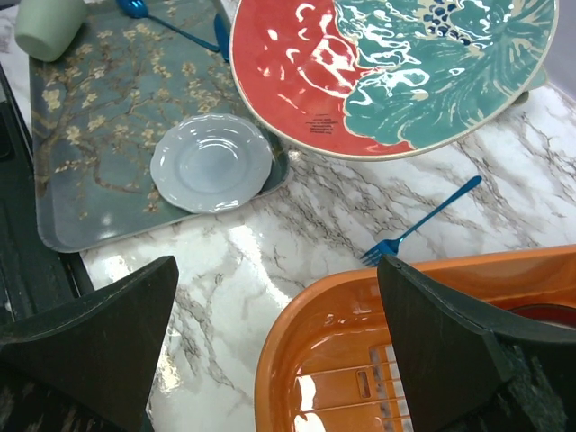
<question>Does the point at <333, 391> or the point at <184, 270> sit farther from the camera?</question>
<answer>point at <184, 270></answer>
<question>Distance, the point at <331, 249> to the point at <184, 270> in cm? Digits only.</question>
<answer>17.1</answer>
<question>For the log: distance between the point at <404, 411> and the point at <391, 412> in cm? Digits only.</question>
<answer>1.3</answer>
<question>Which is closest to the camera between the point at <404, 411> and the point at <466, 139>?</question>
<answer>point at <404, 411></answer>
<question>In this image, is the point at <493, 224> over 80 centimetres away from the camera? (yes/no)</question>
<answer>no</answer>
